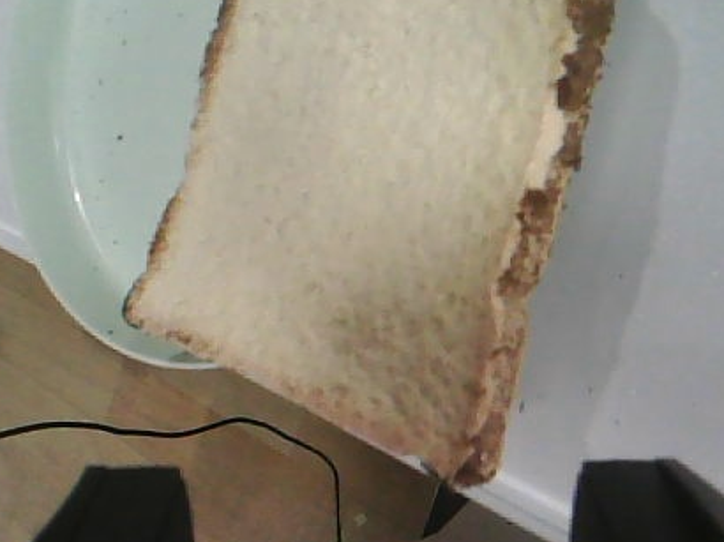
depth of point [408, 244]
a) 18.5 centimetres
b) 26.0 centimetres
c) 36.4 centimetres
a)
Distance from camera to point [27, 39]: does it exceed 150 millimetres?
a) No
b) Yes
b)
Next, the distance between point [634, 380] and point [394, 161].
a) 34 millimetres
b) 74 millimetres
b)
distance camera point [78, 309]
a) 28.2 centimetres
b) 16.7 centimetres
a)
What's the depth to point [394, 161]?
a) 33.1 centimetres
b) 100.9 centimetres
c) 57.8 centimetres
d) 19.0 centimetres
d)
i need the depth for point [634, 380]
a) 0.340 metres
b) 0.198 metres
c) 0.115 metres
b)
